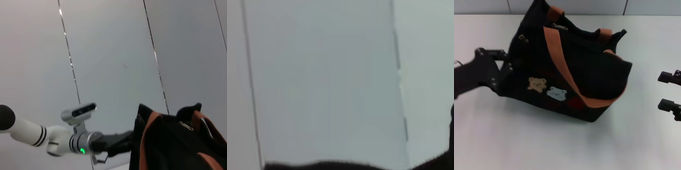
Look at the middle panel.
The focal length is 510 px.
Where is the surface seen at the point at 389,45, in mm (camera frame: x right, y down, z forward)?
(91, -74, 945)

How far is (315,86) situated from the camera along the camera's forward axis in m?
0.734

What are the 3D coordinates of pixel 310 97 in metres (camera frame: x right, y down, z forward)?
(-0.043, 0.018, 0.721)

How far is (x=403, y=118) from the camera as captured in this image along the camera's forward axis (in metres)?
0.969

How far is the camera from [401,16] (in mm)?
954

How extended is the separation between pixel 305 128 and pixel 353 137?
13.0cm

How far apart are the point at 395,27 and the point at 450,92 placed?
162 millimetres

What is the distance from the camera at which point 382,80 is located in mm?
912

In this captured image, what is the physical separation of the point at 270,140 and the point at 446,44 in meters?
0.417

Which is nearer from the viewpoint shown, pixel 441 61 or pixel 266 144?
pixel 266 144

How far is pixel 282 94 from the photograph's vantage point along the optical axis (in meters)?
0.672

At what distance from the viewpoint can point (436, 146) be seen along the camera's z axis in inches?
37.17

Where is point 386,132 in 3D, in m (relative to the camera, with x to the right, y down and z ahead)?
(0.081, 0.084, 0.906)

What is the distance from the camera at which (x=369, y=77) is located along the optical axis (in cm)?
87.1

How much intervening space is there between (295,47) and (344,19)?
0.141 meters

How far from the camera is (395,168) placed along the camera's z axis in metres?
0.928

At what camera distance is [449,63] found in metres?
0.919

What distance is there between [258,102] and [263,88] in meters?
0.020

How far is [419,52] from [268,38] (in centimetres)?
37.7
